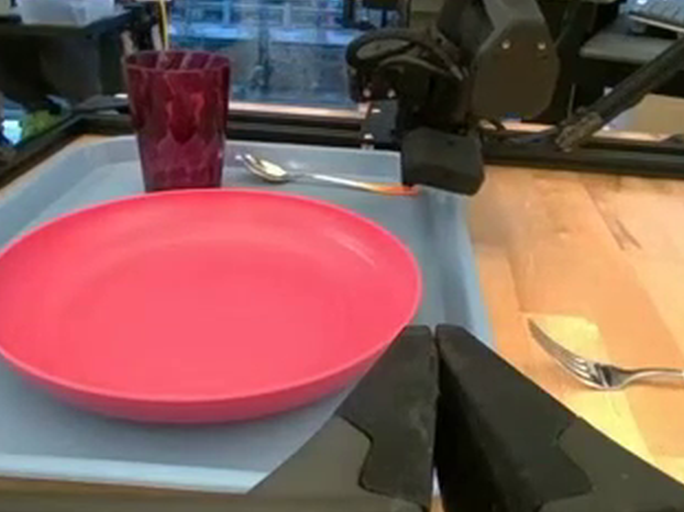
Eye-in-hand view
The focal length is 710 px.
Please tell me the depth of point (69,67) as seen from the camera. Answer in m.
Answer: 2.161 m
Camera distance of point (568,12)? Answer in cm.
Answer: 50.2 cm
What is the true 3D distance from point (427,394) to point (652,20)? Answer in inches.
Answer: 50.0 in
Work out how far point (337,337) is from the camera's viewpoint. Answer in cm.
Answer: 43.7 cm
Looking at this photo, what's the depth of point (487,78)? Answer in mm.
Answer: 459 mm
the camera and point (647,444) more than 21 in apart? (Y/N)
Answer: N
